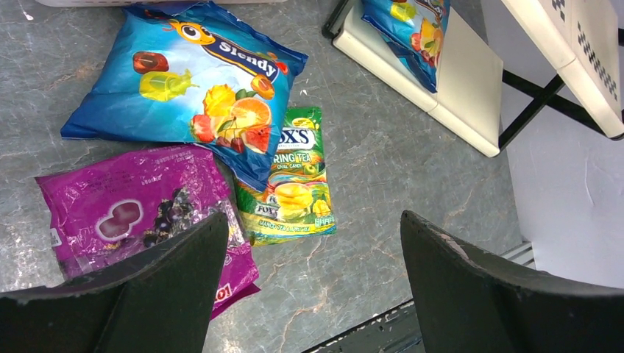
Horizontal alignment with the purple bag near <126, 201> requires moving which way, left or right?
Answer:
Left.
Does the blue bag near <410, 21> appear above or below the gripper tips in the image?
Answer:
Above.
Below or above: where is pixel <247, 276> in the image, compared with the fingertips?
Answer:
Below.
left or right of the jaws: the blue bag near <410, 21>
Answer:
Right.
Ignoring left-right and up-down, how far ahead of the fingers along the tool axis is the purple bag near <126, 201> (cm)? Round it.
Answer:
7 cm.
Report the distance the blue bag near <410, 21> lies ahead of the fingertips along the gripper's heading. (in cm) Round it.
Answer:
40 cm.
